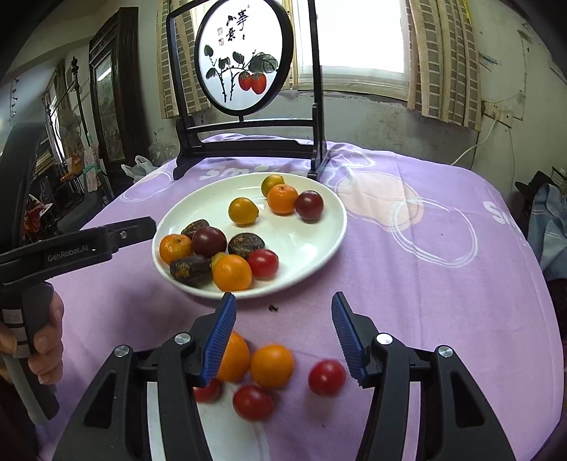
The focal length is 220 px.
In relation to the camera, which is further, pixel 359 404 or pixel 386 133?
pixel 386 133

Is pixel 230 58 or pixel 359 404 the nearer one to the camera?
pixel 359 404

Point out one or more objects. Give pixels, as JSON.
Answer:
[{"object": "white plate", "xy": [319, 255]}]

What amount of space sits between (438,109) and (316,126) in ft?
1.88

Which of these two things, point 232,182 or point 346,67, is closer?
point 232,182

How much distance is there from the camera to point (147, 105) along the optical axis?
1107mm

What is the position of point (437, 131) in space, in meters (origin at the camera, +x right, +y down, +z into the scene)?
(0.687, -0.496, 0.712)

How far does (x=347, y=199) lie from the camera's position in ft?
1.10

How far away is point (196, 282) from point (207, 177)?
0.994ft

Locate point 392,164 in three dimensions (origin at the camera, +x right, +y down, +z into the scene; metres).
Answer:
(0.232, -0.166, 0.407)

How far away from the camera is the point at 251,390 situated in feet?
0.42

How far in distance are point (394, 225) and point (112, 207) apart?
56.9cm

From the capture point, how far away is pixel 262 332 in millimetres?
190

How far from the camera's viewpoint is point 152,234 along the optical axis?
0.504 feet

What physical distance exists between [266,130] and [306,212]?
0.92 meters

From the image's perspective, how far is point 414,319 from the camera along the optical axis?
178mm

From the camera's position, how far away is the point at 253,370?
14.1cm

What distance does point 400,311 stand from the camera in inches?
7.39
